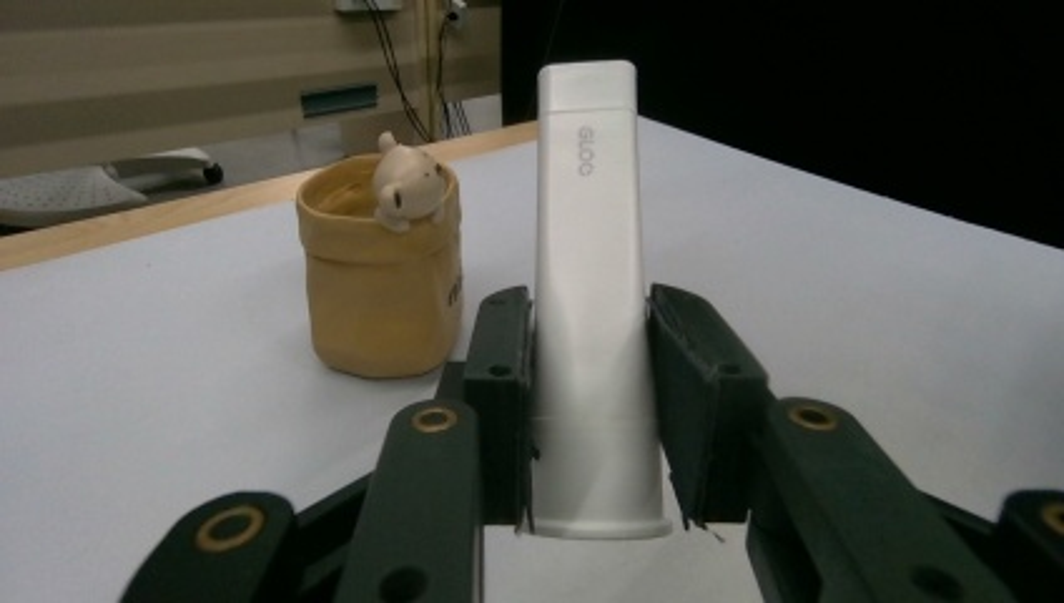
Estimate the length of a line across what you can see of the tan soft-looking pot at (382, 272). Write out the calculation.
Physical size: about 6.4 cm
Edges: (307, 266), (460, 266)
Size in pixels = 460 - 307 = 153 px
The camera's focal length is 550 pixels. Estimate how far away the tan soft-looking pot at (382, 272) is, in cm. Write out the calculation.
Distance = focal length * physical size / size in pixels = 550 * 6.4 / 153 = 23.0 cm
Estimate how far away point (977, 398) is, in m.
0.260
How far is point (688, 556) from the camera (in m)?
0.186
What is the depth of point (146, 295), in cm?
29.0
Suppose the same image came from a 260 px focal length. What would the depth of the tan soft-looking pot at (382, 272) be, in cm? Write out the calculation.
Distance = focal length * physical size / size in pixels = 260 * 6.4 / 153 = 10.9 cm
